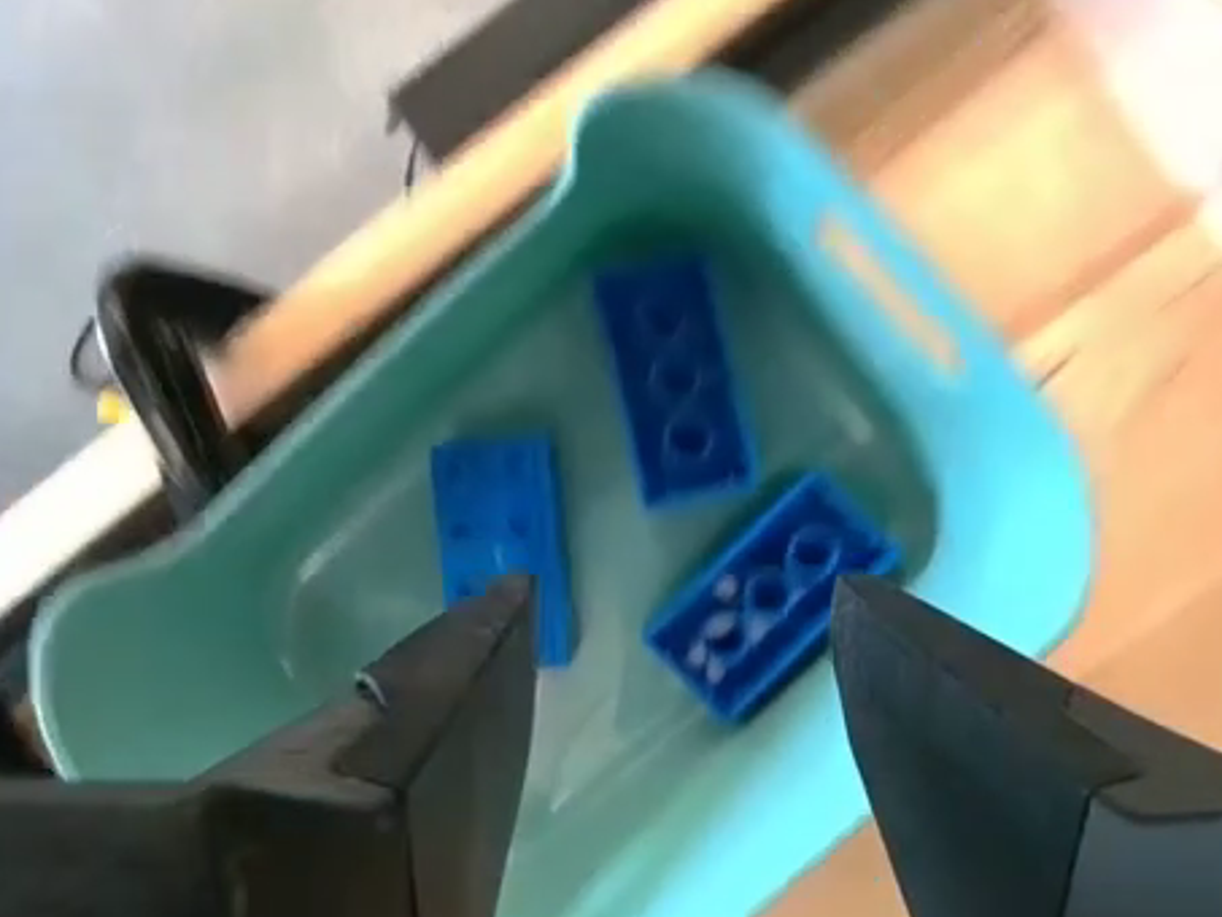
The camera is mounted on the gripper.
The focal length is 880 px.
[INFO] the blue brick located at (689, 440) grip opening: 3 cm.
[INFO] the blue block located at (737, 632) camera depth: 23 cm.
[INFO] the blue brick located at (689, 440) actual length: 6 cm.
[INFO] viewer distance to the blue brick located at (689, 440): 23 cm.
